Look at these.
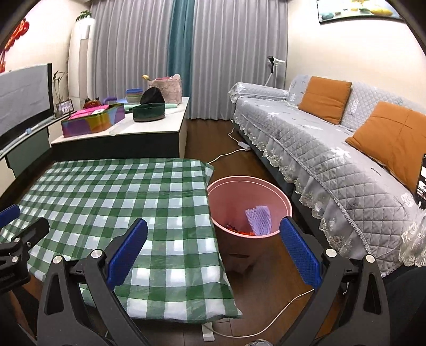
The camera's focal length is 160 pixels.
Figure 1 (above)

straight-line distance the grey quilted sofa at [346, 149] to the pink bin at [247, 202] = 45 centimetres
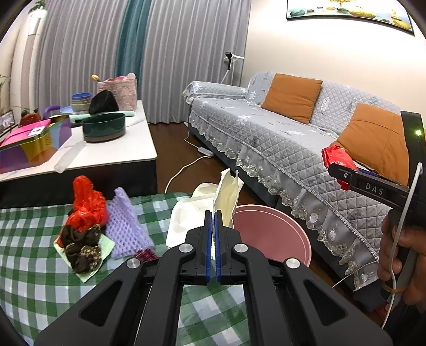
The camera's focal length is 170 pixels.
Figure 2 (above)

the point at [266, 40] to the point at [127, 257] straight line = 238 centimetres
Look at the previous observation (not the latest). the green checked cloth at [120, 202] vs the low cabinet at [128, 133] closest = the green checked cloth
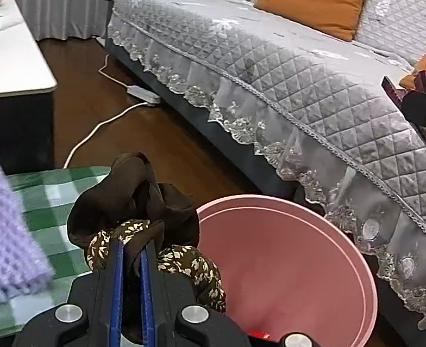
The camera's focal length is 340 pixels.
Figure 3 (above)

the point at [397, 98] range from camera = 19 centimetres
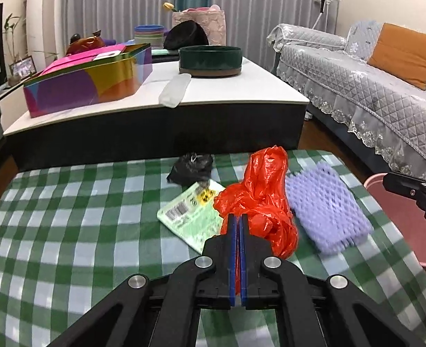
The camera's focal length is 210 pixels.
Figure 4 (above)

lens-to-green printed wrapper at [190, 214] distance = 26 centimetres
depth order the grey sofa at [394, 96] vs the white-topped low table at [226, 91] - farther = the grey sofa
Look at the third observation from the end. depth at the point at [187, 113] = 220 centimetres
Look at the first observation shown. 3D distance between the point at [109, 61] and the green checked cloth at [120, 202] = 248 centimetres
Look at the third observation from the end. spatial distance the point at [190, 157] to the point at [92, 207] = 111 centimetres
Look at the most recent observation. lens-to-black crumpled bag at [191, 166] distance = 32 centimetres
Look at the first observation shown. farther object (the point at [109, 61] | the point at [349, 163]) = the point at [109, 61]
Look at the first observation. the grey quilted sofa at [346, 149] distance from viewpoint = 47 centimetres
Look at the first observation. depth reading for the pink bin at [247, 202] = 56 centimetres
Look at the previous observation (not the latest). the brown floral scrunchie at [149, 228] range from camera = 13 centimetres
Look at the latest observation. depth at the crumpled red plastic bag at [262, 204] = 16 centimetres
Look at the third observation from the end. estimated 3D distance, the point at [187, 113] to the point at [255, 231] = 205 centimetres
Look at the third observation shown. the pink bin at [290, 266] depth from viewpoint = 48 centimetres
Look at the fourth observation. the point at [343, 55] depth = 128 centimetres
